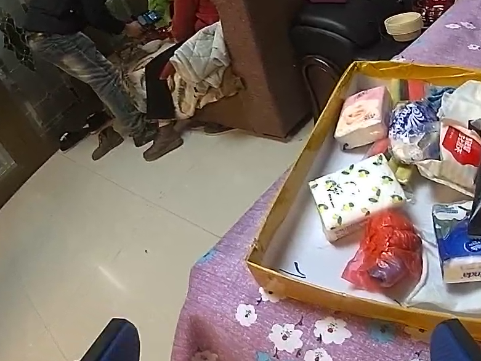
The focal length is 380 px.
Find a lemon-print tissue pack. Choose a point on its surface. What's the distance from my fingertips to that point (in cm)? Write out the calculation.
Where the fingertips would meet: at (285, 313), depth ≈ 13.1 cm
Lemon-print tissue pack: at (358, 194), depth ≈ 31.7 cm
Ahead = object depth - fingertip depth = 31.7 - 13.1 = 18.6 cm
Right of the fingertips ≈ 6.2 cm
Down from the fingertips ≈ -5.1 cm
Distance = √(ahead² + right² + down²) = √(18.6² + 6.2² + (-5.1)²) = 20.3 cm
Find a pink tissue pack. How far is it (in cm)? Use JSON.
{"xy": [361, 114], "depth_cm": 38.6}
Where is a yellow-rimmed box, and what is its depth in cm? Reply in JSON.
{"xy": [401, 309], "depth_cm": 24.0}
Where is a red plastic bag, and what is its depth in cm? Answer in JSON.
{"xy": [386, 244], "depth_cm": 27.9}
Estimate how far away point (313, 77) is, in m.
1.566
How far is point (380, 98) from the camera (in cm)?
39.0
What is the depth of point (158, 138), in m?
2.037
